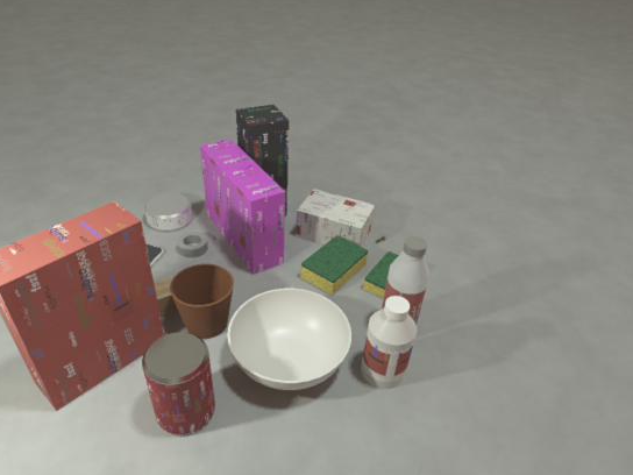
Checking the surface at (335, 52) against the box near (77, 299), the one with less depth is the box near (77, 299).
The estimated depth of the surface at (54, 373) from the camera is 0.574 meters.
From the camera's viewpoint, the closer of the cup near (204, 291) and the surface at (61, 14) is the cup near (204, 291).
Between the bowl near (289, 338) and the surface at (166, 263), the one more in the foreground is the bowl near (289, 338).
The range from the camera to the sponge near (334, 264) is 0.808 meters.
